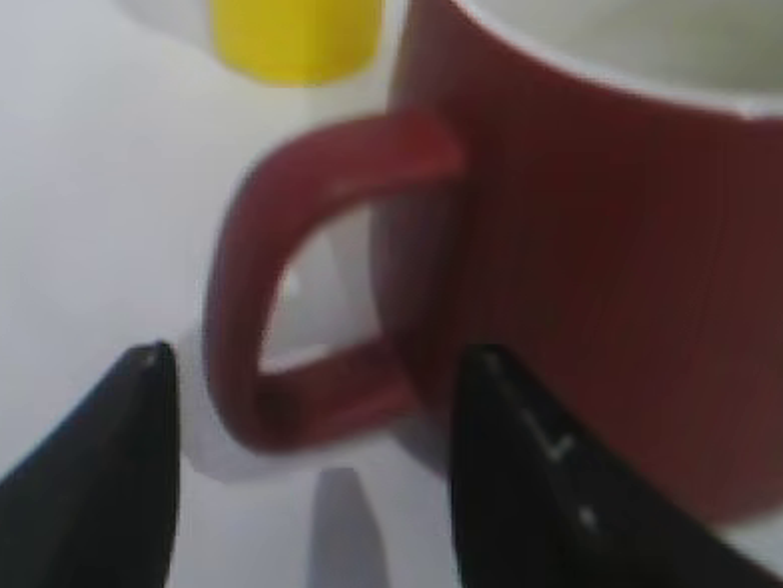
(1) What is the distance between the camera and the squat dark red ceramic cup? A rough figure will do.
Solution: 12 centimeters
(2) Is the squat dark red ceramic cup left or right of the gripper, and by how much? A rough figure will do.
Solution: right by 4 centimeters
